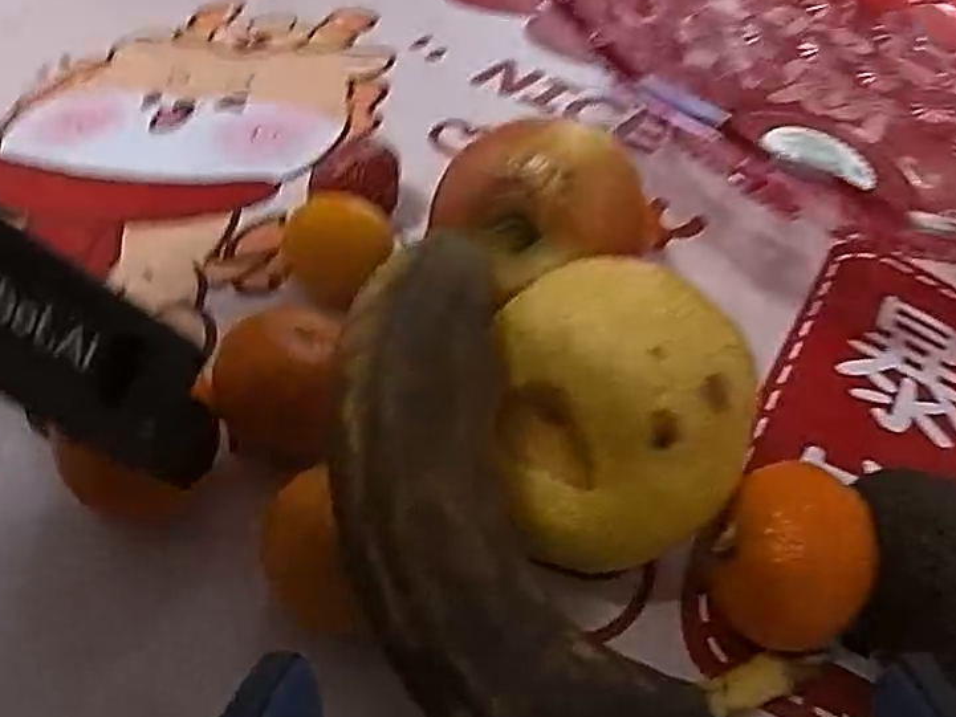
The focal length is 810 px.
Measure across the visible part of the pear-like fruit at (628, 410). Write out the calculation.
Physical size: about 6.9 cm
Edges: (623, 257), (635, 568)
Apparent size = sqrt((635 - 623)^2 + (568 - 257)^2) = 311 px
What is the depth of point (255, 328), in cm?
19.5
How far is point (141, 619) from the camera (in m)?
0.174
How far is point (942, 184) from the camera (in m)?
0.362
